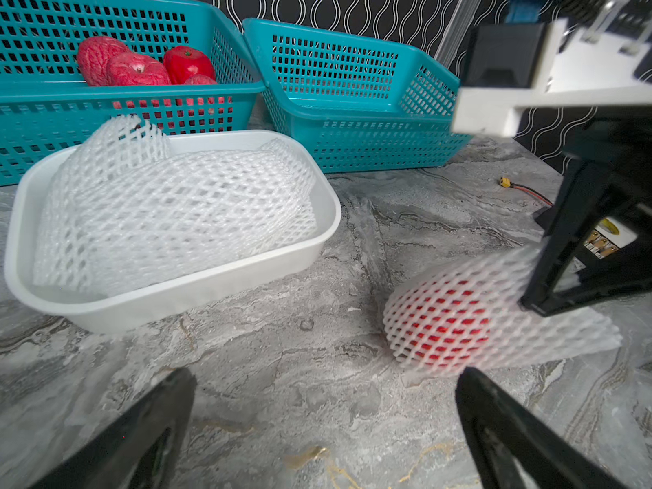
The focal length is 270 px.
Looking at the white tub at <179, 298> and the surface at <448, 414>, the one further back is the surface at <448, 414>.
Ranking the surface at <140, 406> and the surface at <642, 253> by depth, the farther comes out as the surface at <642, 253>.
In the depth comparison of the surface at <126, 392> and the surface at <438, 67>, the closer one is the surface at <126, 392>.
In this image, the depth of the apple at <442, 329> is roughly 187 mm.
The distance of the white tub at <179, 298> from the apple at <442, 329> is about 192 mm.
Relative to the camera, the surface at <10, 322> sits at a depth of 211 mm.
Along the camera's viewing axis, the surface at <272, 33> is 413 mm out.
